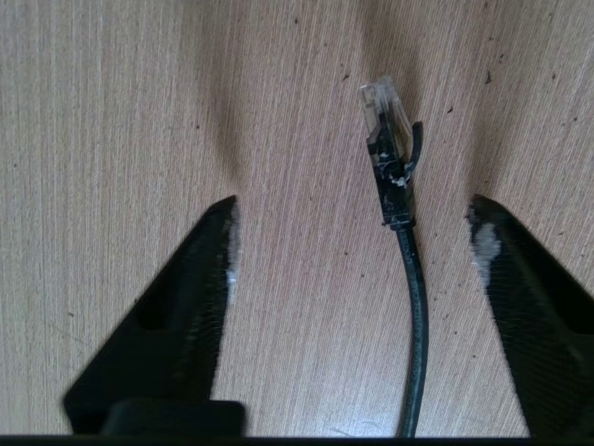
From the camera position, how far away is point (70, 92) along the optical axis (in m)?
0.12

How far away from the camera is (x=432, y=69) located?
0.11 m

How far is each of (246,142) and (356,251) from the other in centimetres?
4.7

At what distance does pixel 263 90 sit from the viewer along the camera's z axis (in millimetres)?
116

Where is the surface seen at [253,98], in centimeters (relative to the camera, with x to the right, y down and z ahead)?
(-1.2, -3.6, 11.7)

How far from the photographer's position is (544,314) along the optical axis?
0.07 metres

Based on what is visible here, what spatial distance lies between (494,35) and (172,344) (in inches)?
4.24

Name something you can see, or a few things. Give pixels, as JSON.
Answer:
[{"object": "ethernet cable", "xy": [396, 162]}]

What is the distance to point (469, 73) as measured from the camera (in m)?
0.11

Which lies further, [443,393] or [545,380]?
[443,393]

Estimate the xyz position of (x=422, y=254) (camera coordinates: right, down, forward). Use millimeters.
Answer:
(40, 10, 124)

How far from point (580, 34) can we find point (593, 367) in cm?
8.6

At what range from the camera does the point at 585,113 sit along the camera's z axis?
0.348ft

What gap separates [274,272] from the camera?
13.1 centimetres

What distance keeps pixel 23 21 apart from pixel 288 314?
11.7 cm

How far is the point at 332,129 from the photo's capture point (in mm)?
116

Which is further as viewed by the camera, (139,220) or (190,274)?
(139,220)

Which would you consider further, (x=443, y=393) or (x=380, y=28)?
(x=443, y=393)
